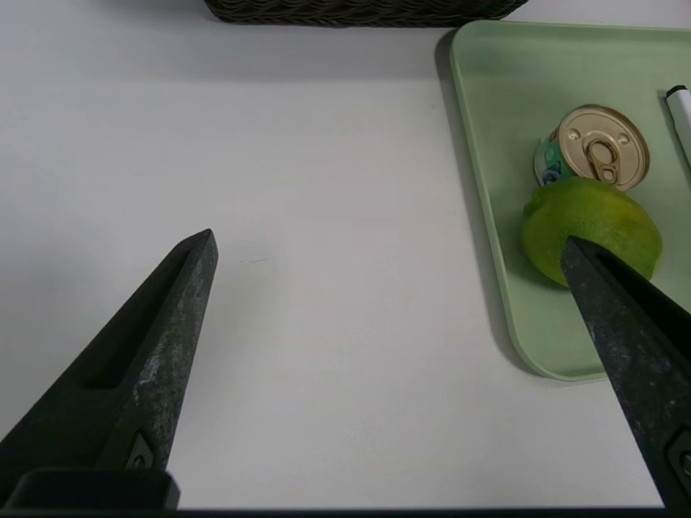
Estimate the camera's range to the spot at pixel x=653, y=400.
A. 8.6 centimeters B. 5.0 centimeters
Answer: A
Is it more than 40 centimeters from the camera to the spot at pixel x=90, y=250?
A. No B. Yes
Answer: A
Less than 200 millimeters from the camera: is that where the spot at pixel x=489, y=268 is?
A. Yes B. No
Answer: B
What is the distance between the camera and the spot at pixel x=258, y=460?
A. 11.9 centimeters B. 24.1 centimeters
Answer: B
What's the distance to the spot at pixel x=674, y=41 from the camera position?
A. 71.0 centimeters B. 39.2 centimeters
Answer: B
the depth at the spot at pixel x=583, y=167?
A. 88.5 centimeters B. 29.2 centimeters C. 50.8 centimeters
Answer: B
